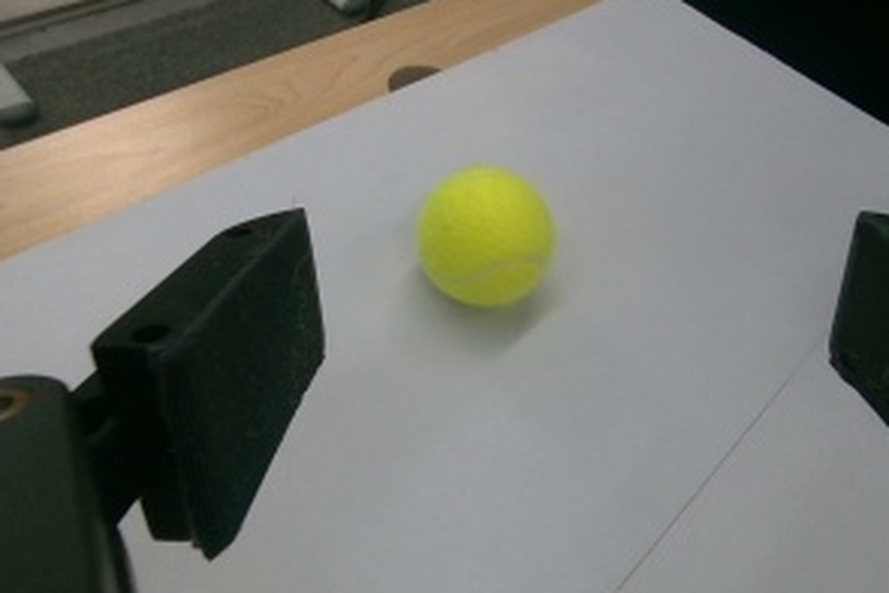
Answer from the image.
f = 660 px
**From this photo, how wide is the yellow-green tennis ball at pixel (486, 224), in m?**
0.061

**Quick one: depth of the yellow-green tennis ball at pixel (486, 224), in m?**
0.288

